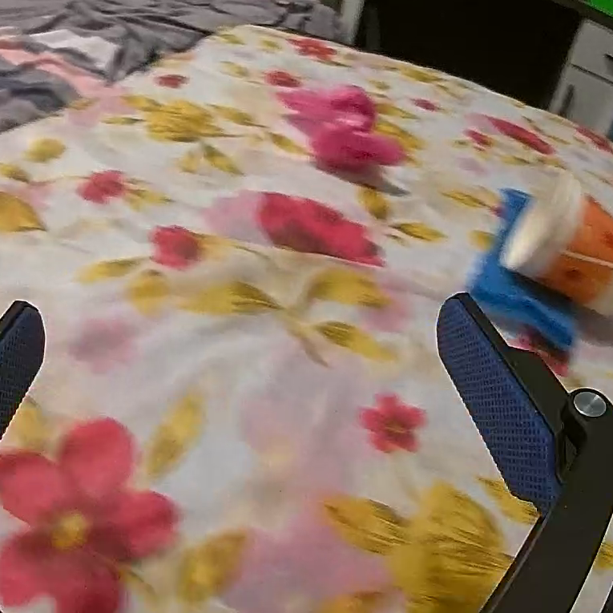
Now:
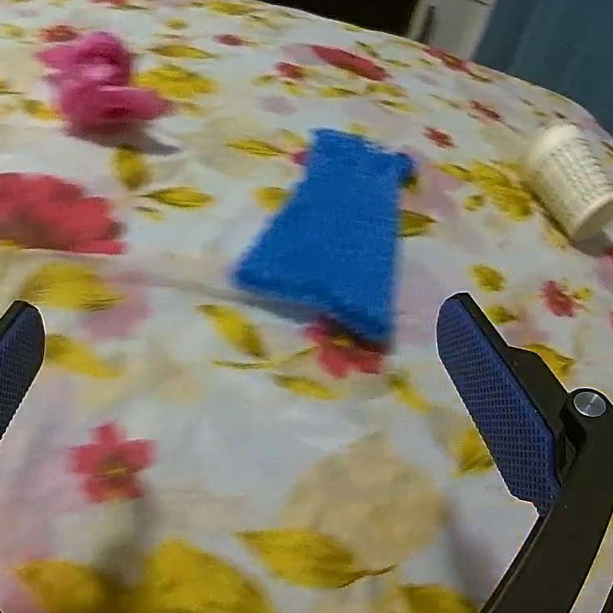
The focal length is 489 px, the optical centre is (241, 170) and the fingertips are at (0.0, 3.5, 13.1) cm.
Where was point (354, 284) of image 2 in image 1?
[549, 308]
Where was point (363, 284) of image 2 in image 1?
[555, 310]
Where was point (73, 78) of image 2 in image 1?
[330, 121]
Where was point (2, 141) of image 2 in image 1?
[259, 165]
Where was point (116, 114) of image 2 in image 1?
[363, 156]
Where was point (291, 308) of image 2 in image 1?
[505, 322]
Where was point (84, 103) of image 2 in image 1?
[341, 144]
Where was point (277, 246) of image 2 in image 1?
[496, 274]
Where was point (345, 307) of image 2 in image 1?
[548, 322]
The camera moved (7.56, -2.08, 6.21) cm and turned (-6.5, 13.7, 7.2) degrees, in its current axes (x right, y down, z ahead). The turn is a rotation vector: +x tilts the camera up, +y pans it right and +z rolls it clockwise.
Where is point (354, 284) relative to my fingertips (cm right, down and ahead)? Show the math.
Match in image 1: (549, 308)
Lens distortion: too large to triangulate
Estimated depth ≈ 21.9 cm
Right of the camera ≈ 5.3 cm
Down from the camera ≈ 5.3 cm
From the fingertips = (right, down, depth) - fingertips = (5.3, 5.3, 21.9) - (0.0, 3.5, 13.1) = (5.3, 1.8, 8.8) cm
Is that point where the fingertips would close? no
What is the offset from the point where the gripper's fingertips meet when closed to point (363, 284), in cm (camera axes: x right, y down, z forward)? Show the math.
Match in image 1: (555, 310)
Lens distortion: too large to triangulate
Estimated depth ≈ 22.0 cm
Right of the camera ≈ 5.7 cm
Down from the camera ≈ 5.4 cm
From the fingertips = (right, down, depth) - fingertips = (5.7, 5.4, 22.0) - (0.0, 3.5, 13.1) = (5.7, 1.9, 8.9) cm
Is that point where the fingertips would close? no
